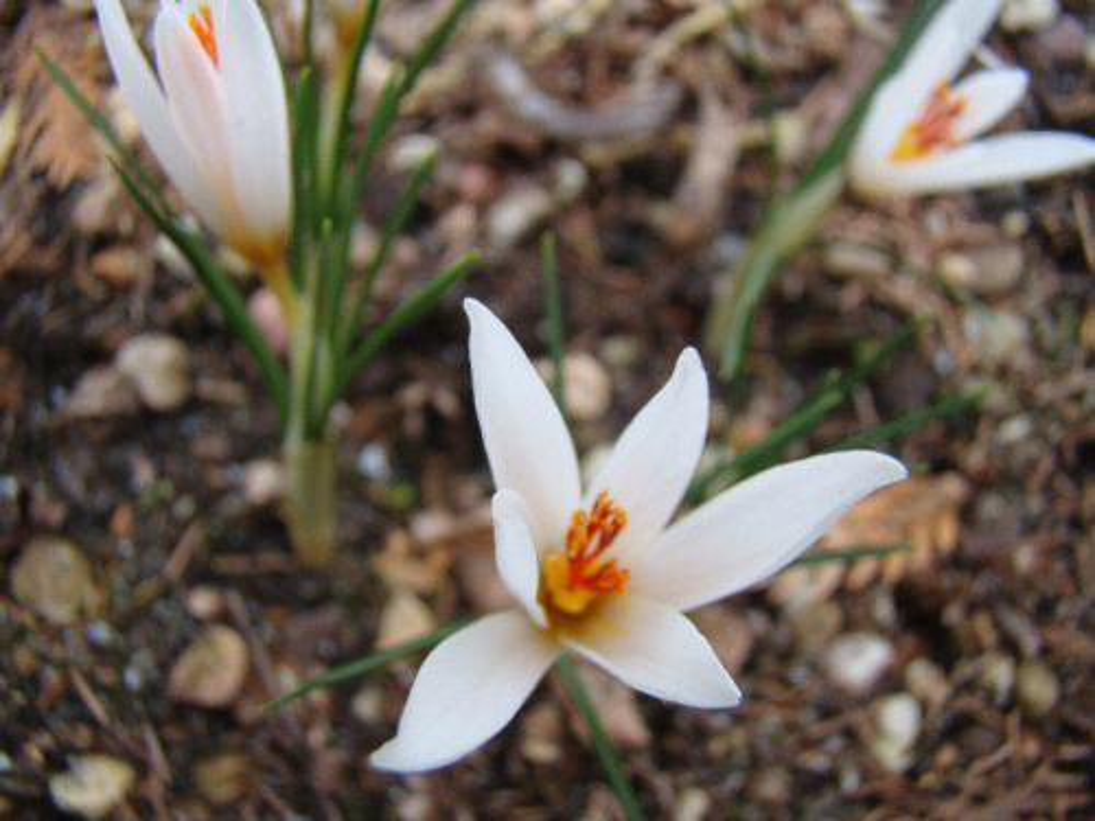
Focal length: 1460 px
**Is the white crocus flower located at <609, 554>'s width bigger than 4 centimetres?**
Yes.

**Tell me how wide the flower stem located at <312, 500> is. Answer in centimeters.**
About 0.6 centimetres.

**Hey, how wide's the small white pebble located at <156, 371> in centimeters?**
About 0.8 centimetres.

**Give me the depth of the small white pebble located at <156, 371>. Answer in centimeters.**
About 19.0 centimetres.

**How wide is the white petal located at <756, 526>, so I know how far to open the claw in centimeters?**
About 0.9 centimetres.

